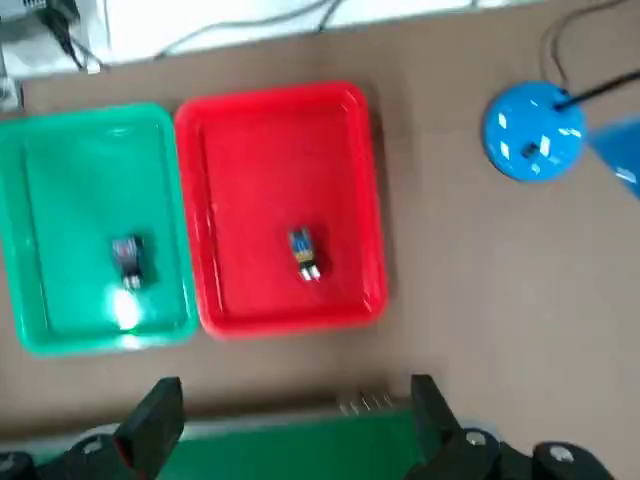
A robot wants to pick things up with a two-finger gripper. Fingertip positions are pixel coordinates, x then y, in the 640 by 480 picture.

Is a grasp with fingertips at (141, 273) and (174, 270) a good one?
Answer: No

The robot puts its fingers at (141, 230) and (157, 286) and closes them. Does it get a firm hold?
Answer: No

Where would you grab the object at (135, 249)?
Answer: [[117, 280], [154, 238]]

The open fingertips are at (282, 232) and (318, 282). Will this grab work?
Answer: Yes

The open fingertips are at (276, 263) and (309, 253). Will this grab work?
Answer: No

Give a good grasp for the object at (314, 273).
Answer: [[288, 257], [321, 248]]

